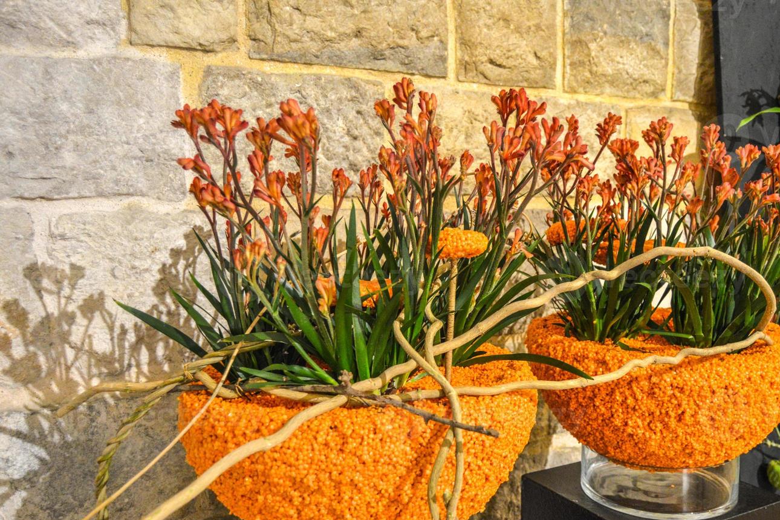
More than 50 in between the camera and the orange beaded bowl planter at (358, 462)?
no
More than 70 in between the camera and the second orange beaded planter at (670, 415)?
no
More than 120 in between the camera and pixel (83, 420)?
no
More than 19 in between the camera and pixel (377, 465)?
yes
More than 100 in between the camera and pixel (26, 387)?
no
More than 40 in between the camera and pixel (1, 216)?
yes
